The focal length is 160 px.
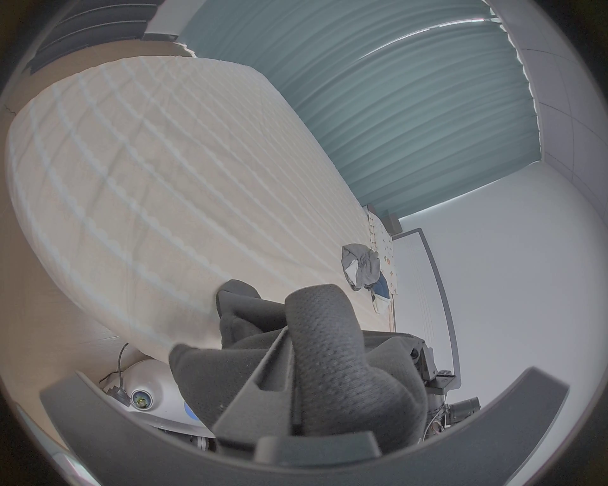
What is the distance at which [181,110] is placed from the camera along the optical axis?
0.302 m

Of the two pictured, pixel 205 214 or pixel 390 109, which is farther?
pixel 390 109

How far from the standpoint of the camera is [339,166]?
158.4cm

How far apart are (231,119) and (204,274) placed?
20.42 inches

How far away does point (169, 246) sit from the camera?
23.6cm

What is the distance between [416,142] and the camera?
1.207 m

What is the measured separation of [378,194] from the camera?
1.707 meters

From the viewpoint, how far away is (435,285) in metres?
1.063

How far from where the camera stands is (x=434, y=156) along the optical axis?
1.232 m

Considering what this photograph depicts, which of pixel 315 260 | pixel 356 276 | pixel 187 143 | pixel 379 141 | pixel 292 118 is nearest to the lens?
pixel 187 143

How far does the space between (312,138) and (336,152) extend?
1.512 feet

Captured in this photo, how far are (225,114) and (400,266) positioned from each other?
5.425 ft

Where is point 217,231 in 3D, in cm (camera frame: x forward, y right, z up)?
(31.9, -17.9, 2.4)

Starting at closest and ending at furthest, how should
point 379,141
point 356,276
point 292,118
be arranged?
point 356,276 < point 292,118 < point 379,141

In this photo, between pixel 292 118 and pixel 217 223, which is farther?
pixel 292 118

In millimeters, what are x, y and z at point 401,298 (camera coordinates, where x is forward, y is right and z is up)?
(1199, 812, -463)

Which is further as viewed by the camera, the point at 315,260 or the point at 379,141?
the point at 379,141

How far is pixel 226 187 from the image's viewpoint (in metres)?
0.371

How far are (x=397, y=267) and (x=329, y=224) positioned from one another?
1.052 meters

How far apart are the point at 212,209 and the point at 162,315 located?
228 millimetres

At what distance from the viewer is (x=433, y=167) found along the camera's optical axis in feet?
4.292

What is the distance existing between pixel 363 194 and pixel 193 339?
189.1 centimetres

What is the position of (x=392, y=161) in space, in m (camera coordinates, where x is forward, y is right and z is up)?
(1.409, 0.893, 0.802)
